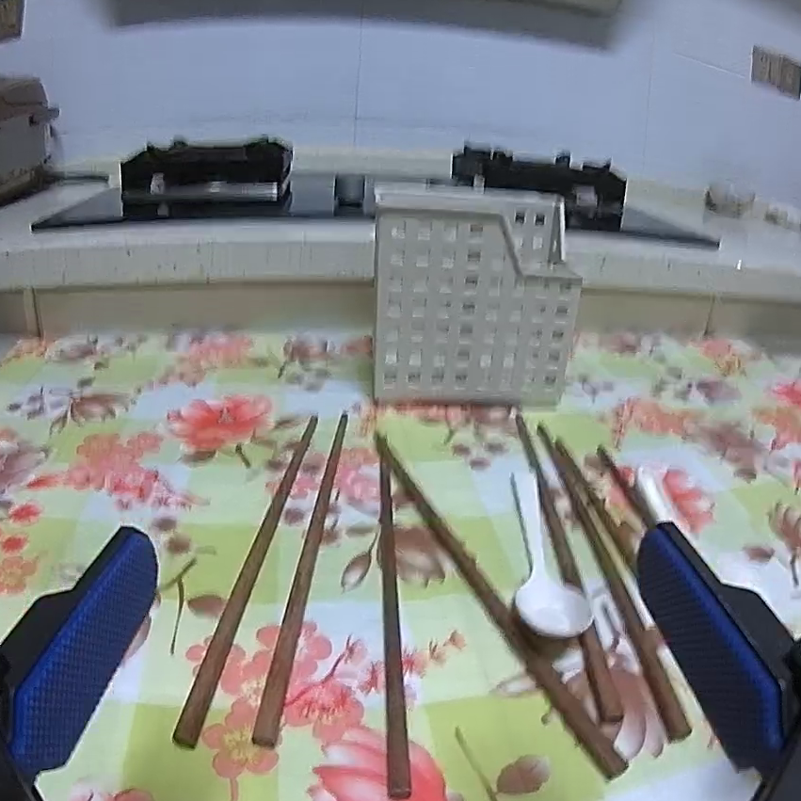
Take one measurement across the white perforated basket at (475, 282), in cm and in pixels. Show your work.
Physical size ≈ 14.1 cm
Edge pixels: (378, 292), (579, 297)
Size in pixels = √((579 - 378)² + (297 - 292)²) = 201 px
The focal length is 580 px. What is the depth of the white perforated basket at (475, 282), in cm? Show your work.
Distance from the camera = focal length × physical size / size in pixels = 580 × 14.1 / 201 = 40.7 cm
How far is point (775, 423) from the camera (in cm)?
42.7
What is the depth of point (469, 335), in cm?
40.4
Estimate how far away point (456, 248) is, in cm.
37.4
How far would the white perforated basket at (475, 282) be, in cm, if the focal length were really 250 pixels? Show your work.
Distance from the camera = focal length × physical size / size in pixels = 250 × 14.1 / 201 = 17.5 cm
